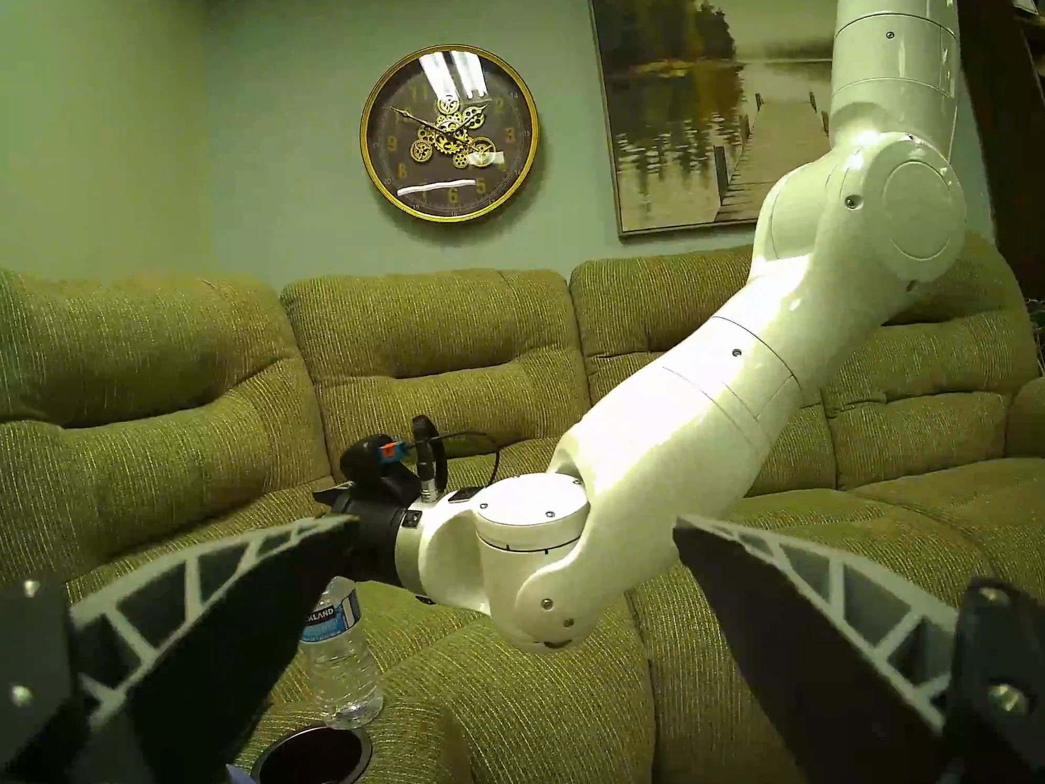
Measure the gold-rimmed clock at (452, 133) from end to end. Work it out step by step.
Real size ≈ 59.3 cm
Opposite edges: (361, 137), (538, 130)
Size in pixels = √((538 − 361)² + (137 − 130)²) = 177 px
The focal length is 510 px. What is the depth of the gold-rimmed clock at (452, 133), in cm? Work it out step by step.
Depth = focal length × real size ÷ size in pixels = 510 × 59.3 ÷ 177 = 170.9 cm
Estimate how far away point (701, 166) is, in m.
1.642
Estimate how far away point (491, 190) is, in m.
1.663
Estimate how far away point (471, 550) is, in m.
0.343
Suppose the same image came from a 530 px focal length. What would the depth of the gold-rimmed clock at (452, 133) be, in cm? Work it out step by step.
Depth = focal length × real size ÷ size in pixels = 530 × 59.3 ÷ 177 = 177.6 cm
